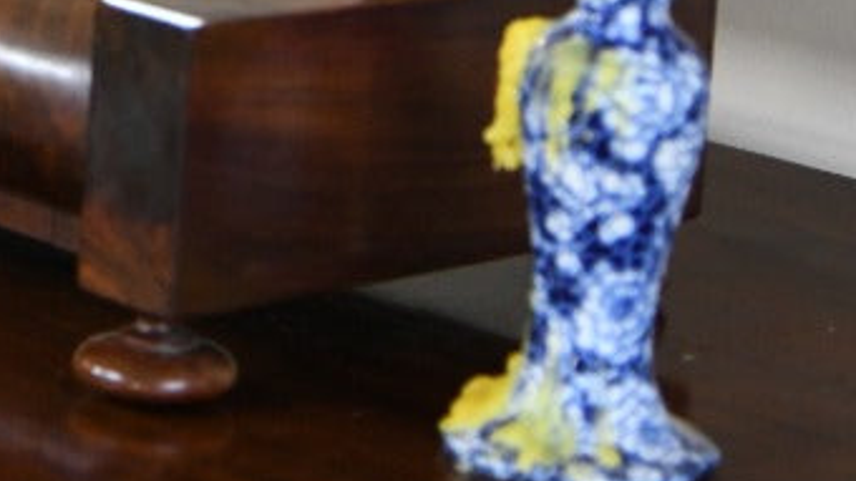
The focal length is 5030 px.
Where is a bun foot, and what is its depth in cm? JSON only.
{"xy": [157, 363], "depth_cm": 166.0}
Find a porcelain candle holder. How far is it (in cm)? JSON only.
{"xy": [597, 217], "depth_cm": 159.4}
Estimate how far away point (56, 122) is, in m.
1.680
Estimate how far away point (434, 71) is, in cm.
169.7
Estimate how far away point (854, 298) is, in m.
1.833
